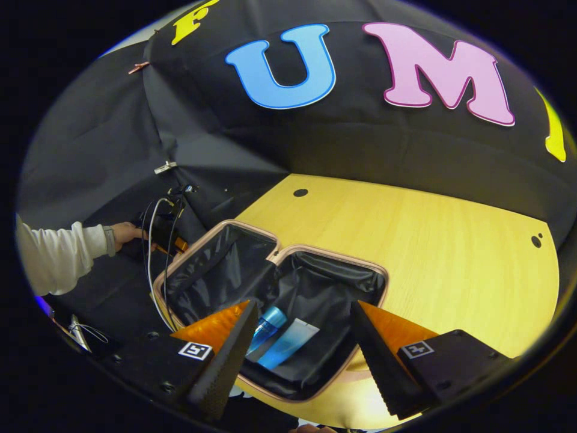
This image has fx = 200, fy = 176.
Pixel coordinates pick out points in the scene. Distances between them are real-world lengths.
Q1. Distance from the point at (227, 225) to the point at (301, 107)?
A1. 446 millimeters

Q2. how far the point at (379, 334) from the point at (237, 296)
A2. 264 millimeters

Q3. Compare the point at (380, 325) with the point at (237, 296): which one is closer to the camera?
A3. the point at (380, 325)

